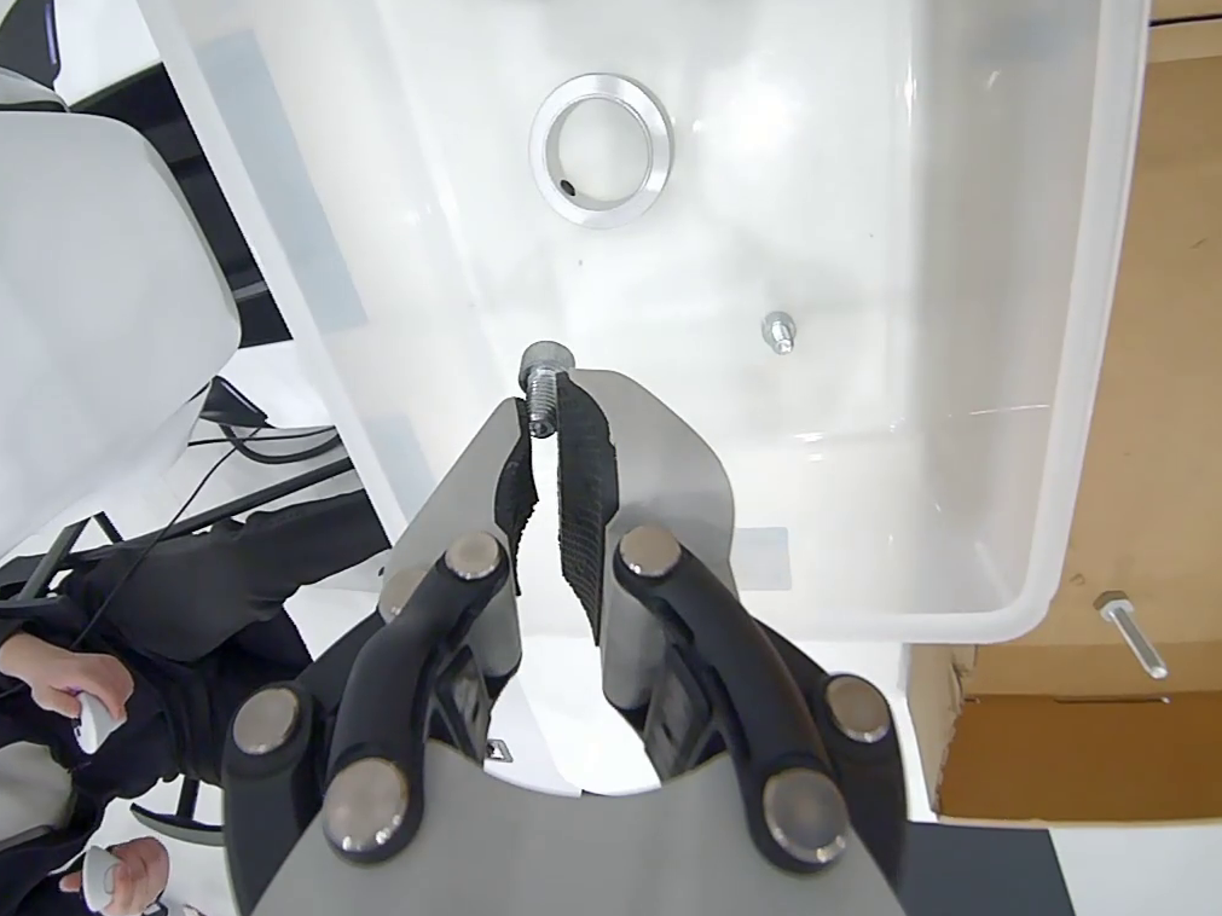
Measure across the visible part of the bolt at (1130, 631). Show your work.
Real size ≈ 4.3 cm
Edge pixels: (1105, 592), (1163, 680)
Size in the image = √((1163 − 1105)² + (680 − 592)²) = 105 px
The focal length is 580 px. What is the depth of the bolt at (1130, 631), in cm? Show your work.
Depth = focal length × real size ÷ size in the image = 580 × 4.3 ÷ 105 = 23.8 cm
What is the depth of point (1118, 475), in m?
0.23
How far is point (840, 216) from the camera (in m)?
0.20
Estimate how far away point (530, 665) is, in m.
0.38
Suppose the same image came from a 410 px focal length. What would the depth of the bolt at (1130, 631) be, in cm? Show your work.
Depth = focal length × real size ÷ size in the image = 410 × 4.3 ÷ 105 = 16.8 cm
